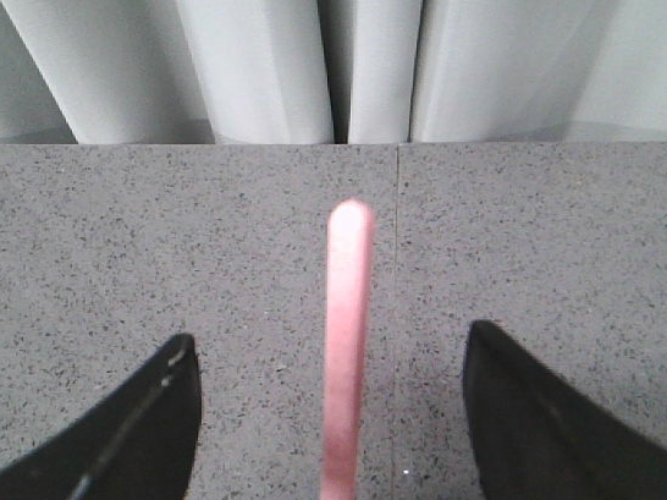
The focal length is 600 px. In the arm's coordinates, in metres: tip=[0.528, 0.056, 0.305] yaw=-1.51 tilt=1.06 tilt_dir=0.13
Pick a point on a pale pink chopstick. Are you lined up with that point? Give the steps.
Pale pink chopstick: at (351, 223)
Where the gripper would land, going straight down: (352, 406)
Error right in the picture ≈ 0.005 m
Error up in the picture ≈ 0.020 m
Picture right, in the arm's axes = (cos(yaw), sin(yaw)) = (cos(-1.51), sin(-1.51)) = (0.061, -0.998)
Picture up, in the arm's axes = (-sin(yaw), cos(yaw)) = (0.998, 0.061)
Move = error right · picture right + error up · picture up = 0.005 · (0.061, -0.998) + 0.020 · (0.998, 0.061) = (0.020, -0.004) m
New position = tip + move = (0.528, 0.056) + (0.020, -0.004) = (0.548, 0.052) m
Distance to move = √(0.020² + (-0.004)²) = 0.02040 m
Lined up (within 0.02 m)? 0.02040 ≥ 0.02, so no
